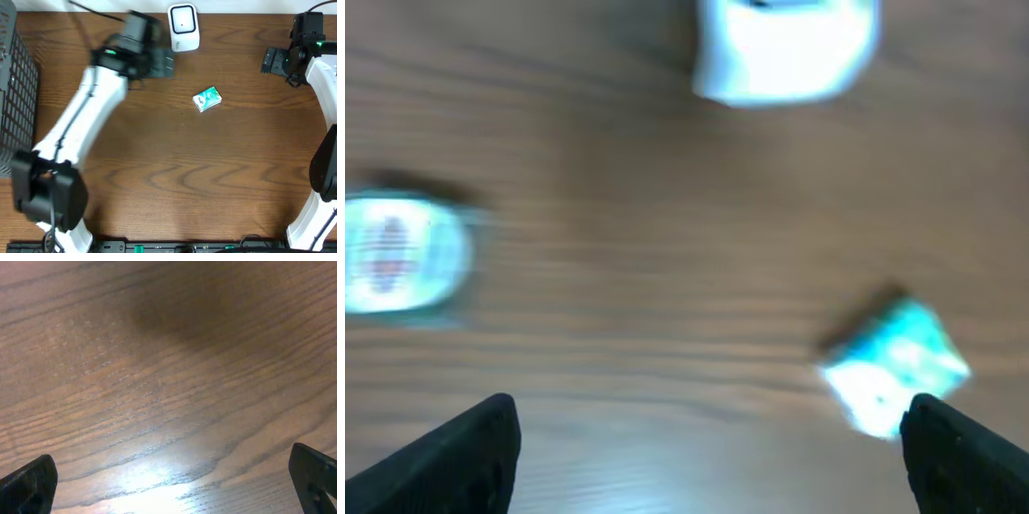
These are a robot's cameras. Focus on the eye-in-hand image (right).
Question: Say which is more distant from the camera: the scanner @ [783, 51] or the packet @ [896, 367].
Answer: packet

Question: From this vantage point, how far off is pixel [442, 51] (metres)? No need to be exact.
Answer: 0.27

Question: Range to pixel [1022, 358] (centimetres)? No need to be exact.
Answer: 32

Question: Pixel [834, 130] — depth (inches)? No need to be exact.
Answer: 12

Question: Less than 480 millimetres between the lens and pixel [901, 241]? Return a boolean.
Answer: True

